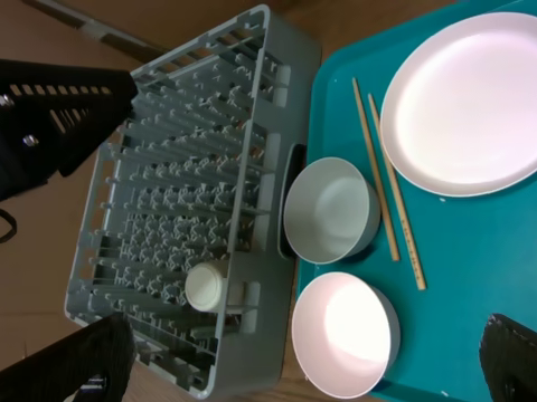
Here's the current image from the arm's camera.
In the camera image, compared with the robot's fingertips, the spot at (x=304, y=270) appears higher.
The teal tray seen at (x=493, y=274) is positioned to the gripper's right.
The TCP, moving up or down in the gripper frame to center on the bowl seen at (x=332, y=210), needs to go 13.0 cm down.
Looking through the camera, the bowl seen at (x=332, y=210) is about 45.4 cm away.
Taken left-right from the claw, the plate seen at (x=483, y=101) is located 17.5 cm to the right.
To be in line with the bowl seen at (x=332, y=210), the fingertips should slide 3.2 cm to the right.
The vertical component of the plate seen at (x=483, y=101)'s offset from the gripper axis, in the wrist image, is 1.1 cm up.
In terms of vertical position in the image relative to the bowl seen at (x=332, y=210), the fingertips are further down.
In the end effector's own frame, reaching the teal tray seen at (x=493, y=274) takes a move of 16.9 cm to the right, 12.6 cm down and 19.8 cm forward.
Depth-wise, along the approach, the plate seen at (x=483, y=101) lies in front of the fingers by 29.7 cm.
